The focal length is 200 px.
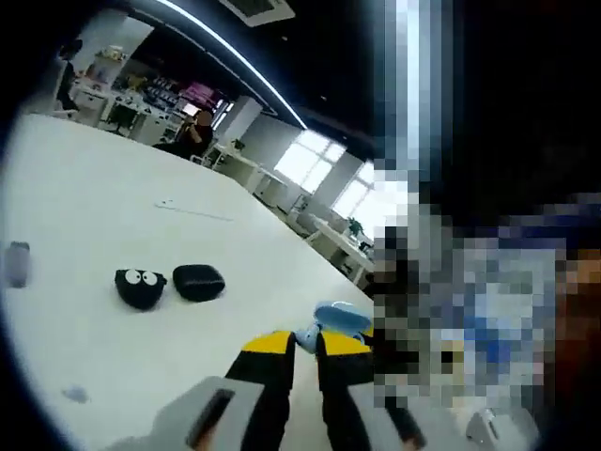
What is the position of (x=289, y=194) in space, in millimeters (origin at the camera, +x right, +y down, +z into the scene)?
(-436, -1237, 5536)

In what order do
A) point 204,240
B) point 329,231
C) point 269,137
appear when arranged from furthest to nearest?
point 269,137 > point 329,231 > point 204,240

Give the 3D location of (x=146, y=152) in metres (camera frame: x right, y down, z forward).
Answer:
(-0.670, -0.364, 0.579)

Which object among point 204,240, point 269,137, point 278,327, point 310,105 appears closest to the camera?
point 278,327

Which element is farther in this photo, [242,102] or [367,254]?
[242,102]

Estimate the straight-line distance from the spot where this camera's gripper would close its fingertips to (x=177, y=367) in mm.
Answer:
166

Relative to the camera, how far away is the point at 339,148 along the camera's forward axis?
5.149 metres

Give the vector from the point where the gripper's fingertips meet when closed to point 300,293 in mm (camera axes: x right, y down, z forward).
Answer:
(-10, 92, 374)

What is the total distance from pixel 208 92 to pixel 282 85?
2005 millimetres

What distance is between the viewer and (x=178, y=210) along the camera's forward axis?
435 mm

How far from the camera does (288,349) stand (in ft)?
0.313

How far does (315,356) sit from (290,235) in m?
0.672

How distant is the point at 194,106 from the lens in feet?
7.268

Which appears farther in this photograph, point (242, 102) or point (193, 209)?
point (242, 102)

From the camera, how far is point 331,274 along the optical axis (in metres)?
0.816

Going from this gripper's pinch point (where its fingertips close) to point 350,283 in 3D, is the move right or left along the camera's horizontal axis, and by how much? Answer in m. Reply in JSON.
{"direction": "right", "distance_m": 0.215}

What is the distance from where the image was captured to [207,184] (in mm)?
762

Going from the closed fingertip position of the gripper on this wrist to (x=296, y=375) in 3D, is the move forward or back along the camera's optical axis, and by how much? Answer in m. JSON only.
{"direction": "forward", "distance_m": 0.125}

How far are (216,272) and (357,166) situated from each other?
5.259 m

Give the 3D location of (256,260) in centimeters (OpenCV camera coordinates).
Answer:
(-12.6, 5.8, 50.4)

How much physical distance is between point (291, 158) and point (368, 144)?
2.447m

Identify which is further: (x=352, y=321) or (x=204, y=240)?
(x=204, y=240)

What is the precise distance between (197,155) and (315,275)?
2378 mm

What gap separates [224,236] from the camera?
50.0 cm

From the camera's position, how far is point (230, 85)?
472.5 centimetres

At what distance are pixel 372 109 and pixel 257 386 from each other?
356.1 cm

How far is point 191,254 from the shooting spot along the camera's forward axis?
33.9cm
